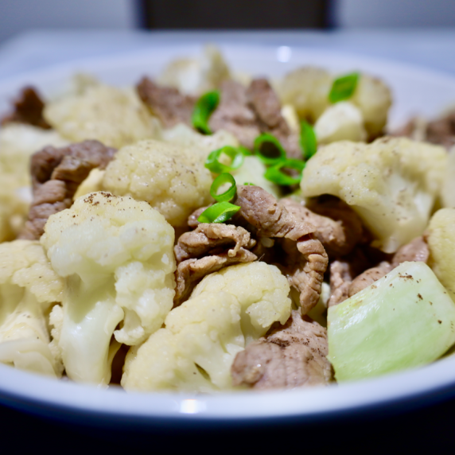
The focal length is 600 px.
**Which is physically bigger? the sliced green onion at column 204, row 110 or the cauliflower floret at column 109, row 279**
The cauliflower floret.

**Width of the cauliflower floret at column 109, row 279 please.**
Approximately 3.4 centimetres.

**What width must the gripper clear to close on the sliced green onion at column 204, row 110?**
Approximately 0.8 centimetres.

